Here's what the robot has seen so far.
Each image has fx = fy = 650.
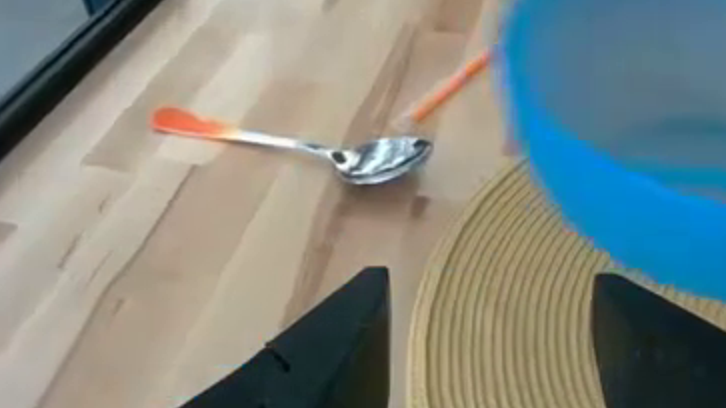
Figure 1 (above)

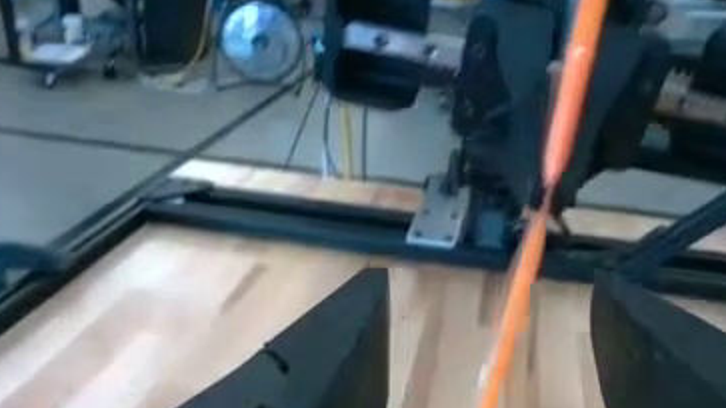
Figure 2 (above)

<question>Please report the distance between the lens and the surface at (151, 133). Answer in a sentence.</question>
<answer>It's roughly 337.5 cm from the lens.</answer>
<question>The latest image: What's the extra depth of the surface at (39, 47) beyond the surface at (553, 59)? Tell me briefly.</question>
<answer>By about 398.5 cm.</answer>
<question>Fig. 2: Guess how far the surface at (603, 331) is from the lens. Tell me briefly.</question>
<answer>Estimated at 9.7 cm.</answer>
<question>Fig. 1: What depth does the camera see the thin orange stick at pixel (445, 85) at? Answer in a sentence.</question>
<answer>It's about 44.9 cm away.</answer>
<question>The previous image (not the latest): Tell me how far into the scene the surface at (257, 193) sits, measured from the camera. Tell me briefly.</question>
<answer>Looks like 39.9 cm.</answer>
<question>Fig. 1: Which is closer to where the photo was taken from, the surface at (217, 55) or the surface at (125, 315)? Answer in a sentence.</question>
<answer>That would be the surface at (125, 315).</answer>
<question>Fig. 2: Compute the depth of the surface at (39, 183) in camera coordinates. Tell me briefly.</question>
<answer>Looks like 282.7 cm.</answer>
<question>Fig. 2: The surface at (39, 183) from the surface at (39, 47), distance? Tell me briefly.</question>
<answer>176.7 cm</answer>
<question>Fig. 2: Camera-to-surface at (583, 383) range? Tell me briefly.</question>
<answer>48.7 cm, roughly.</answer>
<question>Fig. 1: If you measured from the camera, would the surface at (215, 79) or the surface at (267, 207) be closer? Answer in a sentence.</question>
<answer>I'd say the surface at (267, 207).</answer>
